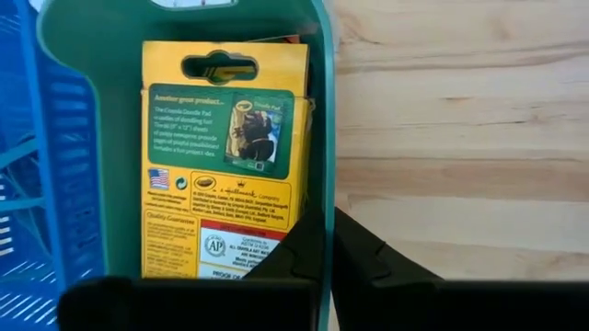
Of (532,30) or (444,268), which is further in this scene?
(444,268)

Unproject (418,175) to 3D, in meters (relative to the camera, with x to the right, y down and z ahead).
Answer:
(0.112, 0.008, 0.271)

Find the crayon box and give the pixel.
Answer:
(225, 156)

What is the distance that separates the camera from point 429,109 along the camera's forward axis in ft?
0.857

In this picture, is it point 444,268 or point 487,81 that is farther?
point 444,268

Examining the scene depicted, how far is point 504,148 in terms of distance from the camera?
0.252 metres

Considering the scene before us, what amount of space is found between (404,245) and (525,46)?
0.637 feet

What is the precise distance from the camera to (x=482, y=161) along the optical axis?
0.257m

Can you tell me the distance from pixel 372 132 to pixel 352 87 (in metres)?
0.045

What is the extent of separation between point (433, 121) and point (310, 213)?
21.0cm

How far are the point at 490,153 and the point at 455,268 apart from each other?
0.361 feet

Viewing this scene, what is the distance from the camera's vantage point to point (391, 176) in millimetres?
277

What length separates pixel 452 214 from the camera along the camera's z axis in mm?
269

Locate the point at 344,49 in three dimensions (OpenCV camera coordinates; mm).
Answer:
(45, -106, 269)

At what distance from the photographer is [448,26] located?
0.814 feet

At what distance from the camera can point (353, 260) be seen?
6.8 centimetres

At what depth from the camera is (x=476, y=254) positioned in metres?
0.269
